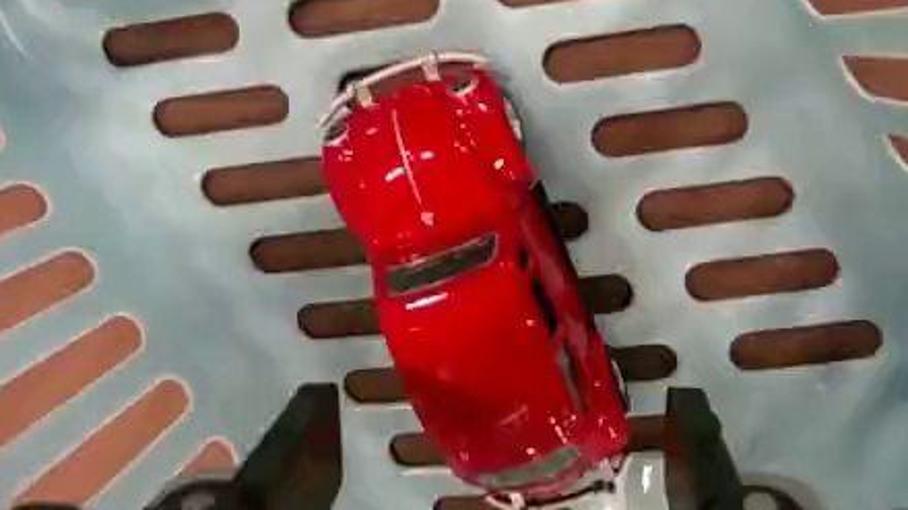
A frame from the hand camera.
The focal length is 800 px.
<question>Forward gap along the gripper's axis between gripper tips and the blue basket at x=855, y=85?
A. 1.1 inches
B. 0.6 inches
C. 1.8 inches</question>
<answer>A</answer>
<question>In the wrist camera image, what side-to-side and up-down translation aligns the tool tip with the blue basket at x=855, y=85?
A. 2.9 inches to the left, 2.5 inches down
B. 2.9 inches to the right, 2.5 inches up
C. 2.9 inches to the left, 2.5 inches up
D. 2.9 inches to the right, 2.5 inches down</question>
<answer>B</answer>
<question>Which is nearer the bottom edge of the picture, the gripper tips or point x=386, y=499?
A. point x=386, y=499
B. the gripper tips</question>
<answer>A</answer>
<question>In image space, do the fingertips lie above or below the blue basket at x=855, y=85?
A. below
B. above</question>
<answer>A</answer>
